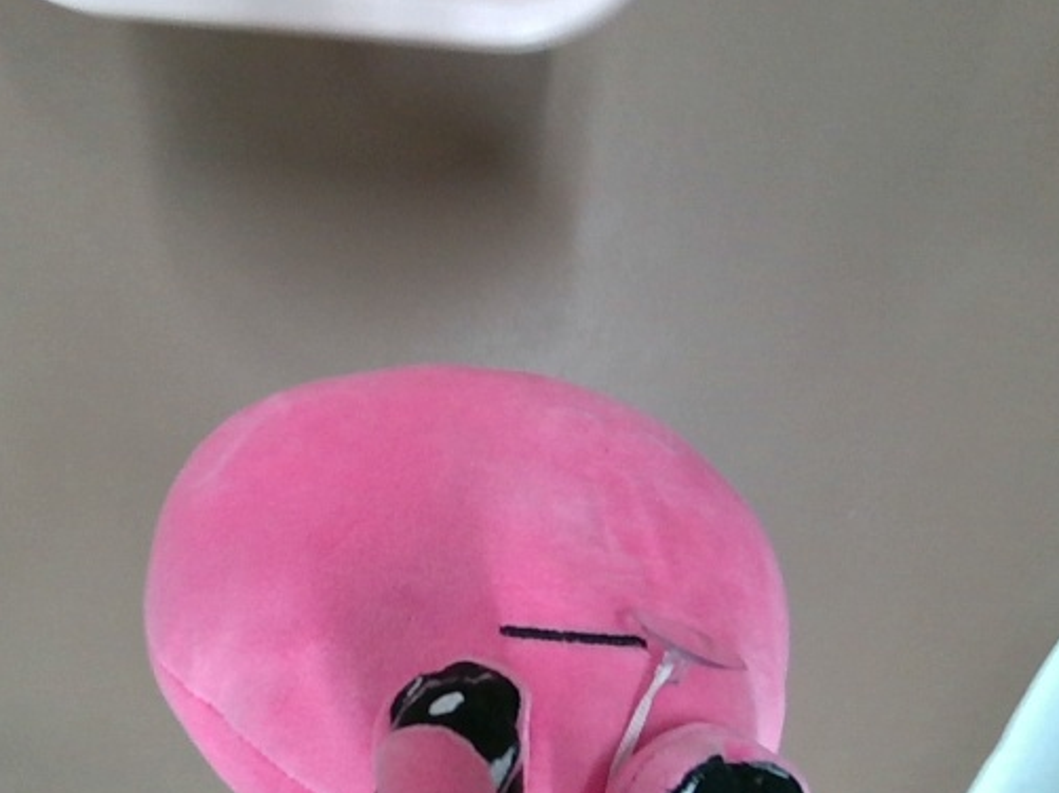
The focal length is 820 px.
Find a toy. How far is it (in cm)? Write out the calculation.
Location: (431, 578)
Endpoints: (180, 718), (786, 620)
Apparent span = √((786 − 180)² + (718 − 620)²) = 614 px
Physical span ≈ 15.9 cm
Distance from the camera = focal length × physical span / apparent span = 820 × 15.9 / 614 = 21.2 cm
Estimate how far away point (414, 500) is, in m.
0.22
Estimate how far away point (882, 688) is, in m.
0.66
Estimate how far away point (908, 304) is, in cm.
47.9
